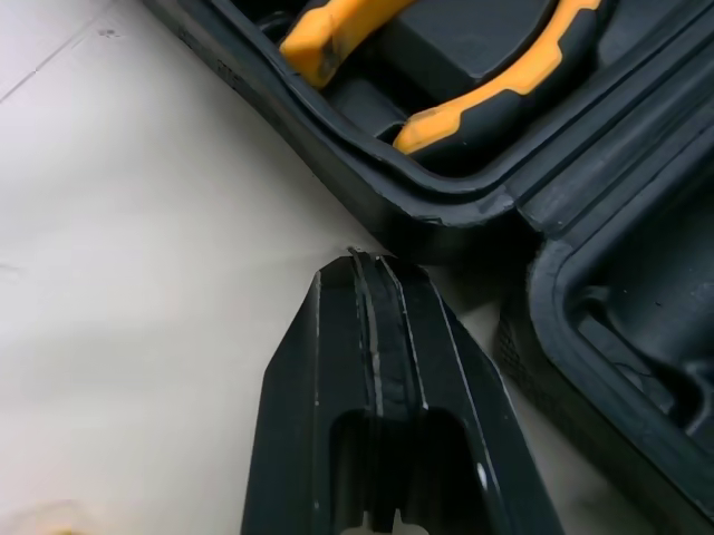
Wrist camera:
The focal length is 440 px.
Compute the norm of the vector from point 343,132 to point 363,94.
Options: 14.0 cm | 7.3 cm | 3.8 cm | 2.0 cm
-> 3.8 cm
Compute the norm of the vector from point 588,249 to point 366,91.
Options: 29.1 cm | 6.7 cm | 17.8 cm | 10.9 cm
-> 6.7 cm
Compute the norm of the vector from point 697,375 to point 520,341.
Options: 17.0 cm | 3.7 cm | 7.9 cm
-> 3.7 cm
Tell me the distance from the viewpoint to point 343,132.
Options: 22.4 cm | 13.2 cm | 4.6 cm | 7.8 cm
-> 7.8 cm
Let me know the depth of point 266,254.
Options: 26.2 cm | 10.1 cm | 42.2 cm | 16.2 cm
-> 10.1 cm
